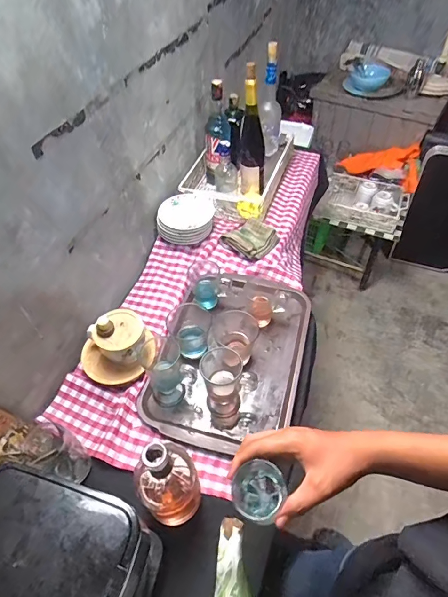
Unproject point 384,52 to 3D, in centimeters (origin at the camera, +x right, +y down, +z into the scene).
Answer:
(73.1, -112.1, 168.4)

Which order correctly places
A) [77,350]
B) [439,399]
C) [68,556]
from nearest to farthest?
1. [68,556]
2. [77,350]
3. [439,399]

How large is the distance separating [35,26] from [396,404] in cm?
162.3

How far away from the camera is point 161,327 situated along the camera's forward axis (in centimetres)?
88.9

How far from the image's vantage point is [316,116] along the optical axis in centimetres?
178.3

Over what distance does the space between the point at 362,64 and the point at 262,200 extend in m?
1.138

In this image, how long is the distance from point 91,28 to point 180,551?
88.5cm

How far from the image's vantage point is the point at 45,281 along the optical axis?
2.278 ft

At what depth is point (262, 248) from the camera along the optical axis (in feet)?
3.161

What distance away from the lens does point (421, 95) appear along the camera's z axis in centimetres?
177.3

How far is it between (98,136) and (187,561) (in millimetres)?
775

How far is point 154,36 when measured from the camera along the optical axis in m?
0.821

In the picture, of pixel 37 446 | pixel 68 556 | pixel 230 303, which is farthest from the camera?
pixel 230 303

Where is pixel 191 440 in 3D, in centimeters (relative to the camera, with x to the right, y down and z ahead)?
(-6.1, 26.5, 69.3)

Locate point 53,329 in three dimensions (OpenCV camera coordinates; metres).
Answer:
(-0.344, 0.063, 0.746)

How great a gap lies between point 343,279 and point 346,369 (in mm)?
554

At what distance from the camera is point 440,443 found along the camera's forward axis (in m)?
0.381

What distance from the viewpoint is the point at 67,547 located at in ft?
1.270

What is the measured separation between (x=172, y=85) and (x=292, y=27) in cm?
114.2

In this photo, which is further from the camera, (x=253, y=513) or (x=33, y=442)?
(x=33, y=442)

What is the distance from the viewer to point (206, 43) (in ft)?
3.455

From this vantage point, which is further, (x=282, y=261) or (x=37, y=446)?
(x=282, y=261)

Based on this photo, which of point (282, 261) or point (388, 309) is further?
point (388, 309)
